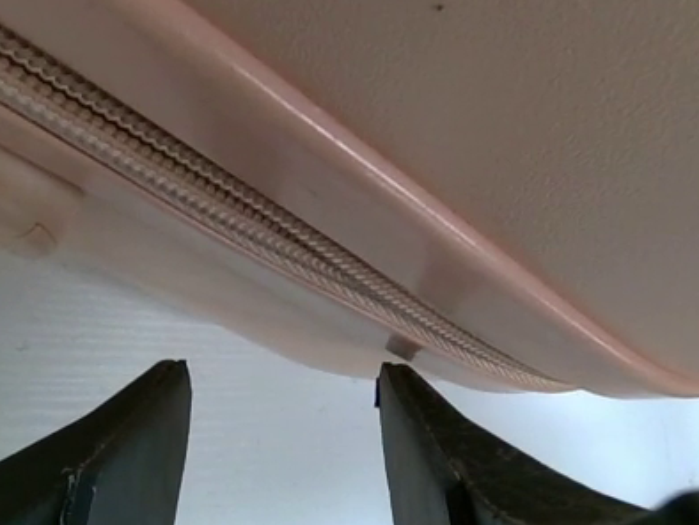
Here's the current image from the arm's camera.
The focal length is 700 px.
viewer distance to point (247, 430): 23.6cm.
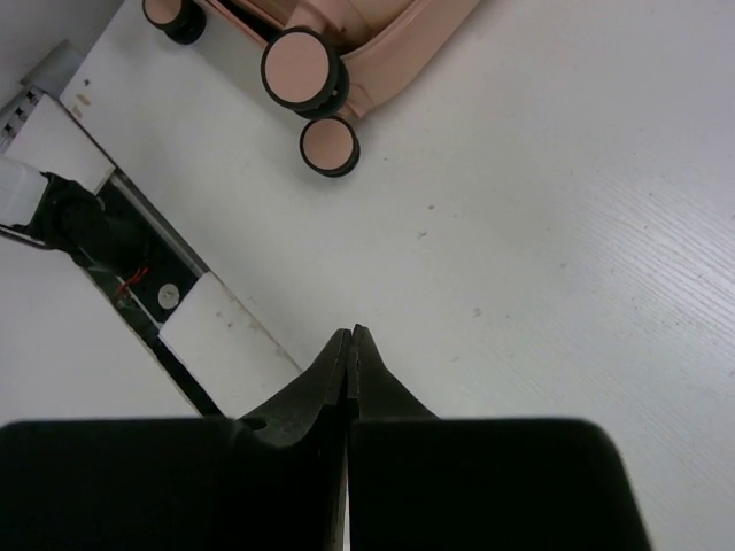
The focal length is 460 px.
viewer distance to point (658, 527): 34.4cm.
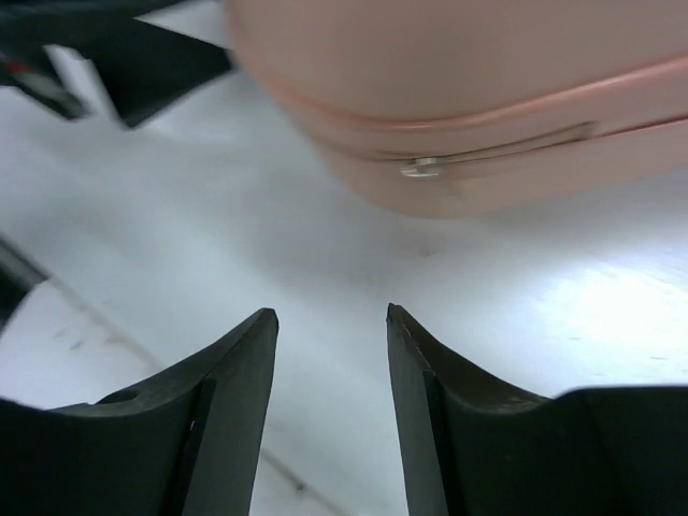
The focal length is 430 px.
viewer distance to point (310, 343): 27.4cm.
